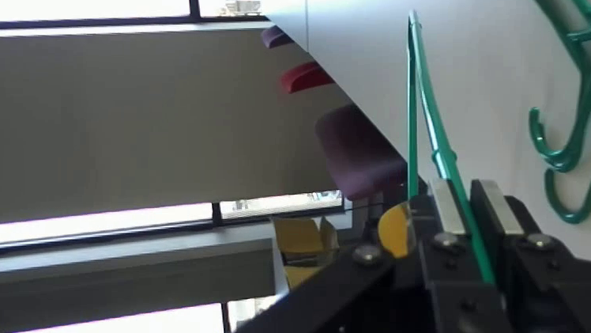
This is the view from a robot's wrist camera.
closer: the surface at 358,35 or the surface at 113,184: surface at 358,35
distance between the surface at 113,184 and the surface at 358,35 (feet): 9.4
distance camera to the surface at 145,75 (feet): 11.0
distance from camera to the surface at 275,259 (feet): 12.3
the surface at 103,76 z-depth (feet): 10.9
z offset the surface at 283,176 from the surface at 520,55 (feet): 10.7
